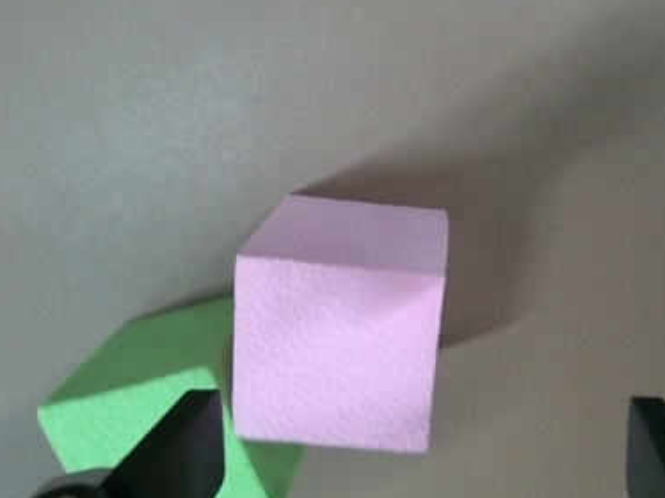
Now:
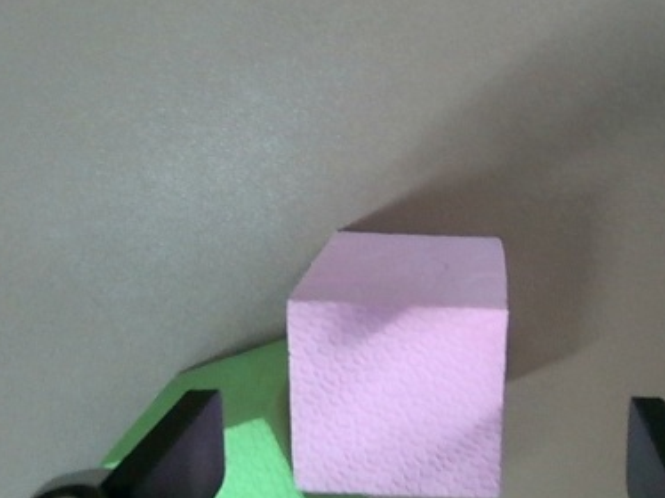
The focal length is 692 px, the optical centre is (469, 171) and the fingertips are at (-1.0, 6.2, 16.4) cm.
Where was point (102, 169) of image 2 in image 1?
[59, 119]
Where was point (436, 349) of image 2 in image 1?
[375, 309]
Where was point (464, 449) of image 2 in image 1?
[397, 404]
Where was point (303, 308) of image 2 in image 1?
[250, 264]
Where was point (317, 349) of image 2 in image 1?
[262, 303]
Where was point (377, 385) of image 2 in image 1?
[317, 340]
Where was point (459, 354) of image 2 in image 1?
[397, 316]
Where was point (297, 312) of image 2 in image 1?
[245, 267]
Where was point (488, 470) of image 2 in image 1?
[417, 425]
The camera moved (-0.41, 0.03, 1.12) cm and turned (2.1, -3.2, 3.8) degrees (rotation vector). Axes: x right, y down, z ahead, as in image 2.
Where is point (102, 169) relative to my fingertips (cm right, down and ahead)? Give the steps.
In image 1: (59, 119)
Lens distortion: small
With the camera's turn undone = (59, 119) rotated by (-2.1, 3.2, -3.8) degrees = (108, 171)
Disparity in x = 108 - 102 = 6 px, too small to triangulate
Depth by eye ≈ 24.7 cm
Right of the camera = (x - centre x) * depth / focal length = (102 - 469) * 24.7 / 692 = -13.1 cm
Down from the camera = (y - centre y) * depth / focal length = (169 - 171) * 24.7 / 692 = -0.1 cm
From the fingertips = (right, down, depth) - fingertips = (-13.1, -0.1, 24.7) - (-1.0, 6.2, 16.4) = (-12.1, -6.3, 8.3) cm
Would closing now pinch that exact spot? no
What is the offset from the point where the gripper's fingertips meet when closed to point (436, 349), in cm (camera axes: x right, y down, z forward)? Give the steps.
In image 1: (375, 309)
Lens distortion: small
With the camera's turn undone = (375, 309) rotated by (-2.1, 3.2, -3.8) degrees = (424, 339)
Disparity in x = 424 - 436 = -12 px
Pixels from centre = 424 - 469 = -45 px
Depth = (focal length * move right - pixels from centre * move ahead) / disparity = (692 * (-0.41) - (-45) * 1.12) / (-12) = (-283.72 - (-50.4)) / (-12) = -233.32 / (-12) = 19.4 cm
Right of the camera = (x - centre x) * depth / focal length = (436 - 469) * 19.4 / 692 = -0.9 cm
Down from the camera = (y - centre y) * depth / focal length = (349 - 171) * 19.4 / 692 = 5.0 cm
From the fingertips = (right, down, depth) - fingertips = (-0.9, 5.0, 19.4) - (-1.0, 6.2, 16.4) = (0.1, -1.2, 3.0) cm
Would closing now pinch that exact spot? no
